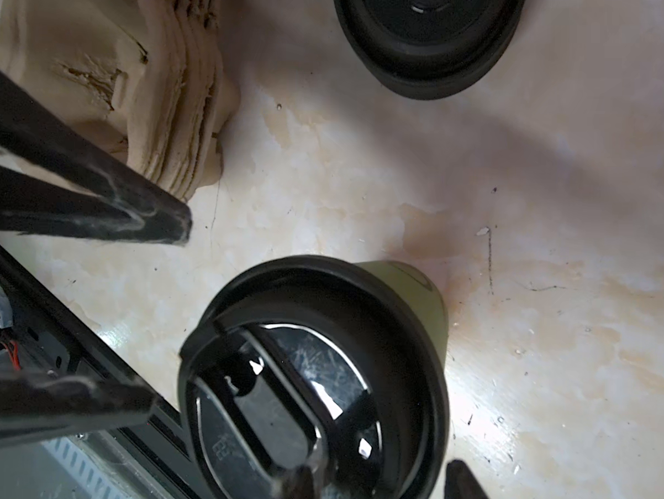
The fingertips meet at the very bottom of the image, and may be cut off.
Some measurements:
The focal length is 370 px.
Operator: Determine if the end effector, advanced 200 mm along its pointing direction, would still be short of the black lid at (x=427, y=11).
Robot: nope
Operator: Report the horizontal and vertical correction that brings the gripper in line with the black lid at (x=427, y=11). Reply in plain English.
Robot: 24 mm right and 108 mm up to line up with the black lid at (x=427, y=11).
